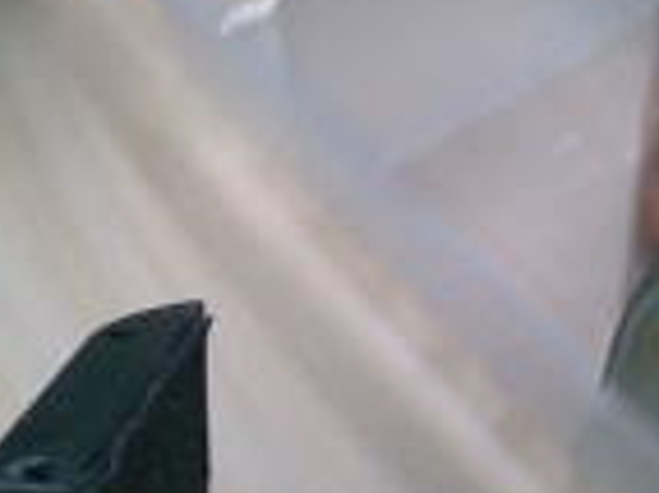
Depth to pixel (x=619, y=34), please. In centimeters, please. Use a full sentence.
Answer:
From where the picture was taken, pixel (x=619, y=34) is about 28.4 centimeters away.
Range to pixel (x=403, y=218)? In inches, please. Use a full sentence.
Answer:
Pixel (x=403, y=218) is at a depth of 7.8 inches.
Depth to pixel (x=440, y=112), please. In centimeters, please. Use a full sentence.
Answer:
Pixel (x=440, y=112) appears at a camera distance of 26.8 centimeters.
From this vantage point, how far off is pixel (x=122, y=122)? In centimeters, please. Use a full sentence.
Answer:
Pixel (x=122, y=122) has a depth from the camera of 28.9 centimeters.
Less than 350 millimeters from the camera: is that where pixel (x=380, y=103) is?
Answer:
yes
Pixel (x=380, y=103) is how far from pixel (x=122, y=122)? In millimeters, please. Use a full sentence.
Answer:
The vector from pixel (x=122, y=122) to pixel (x=380, y=103) has a length of 80 millimeters.
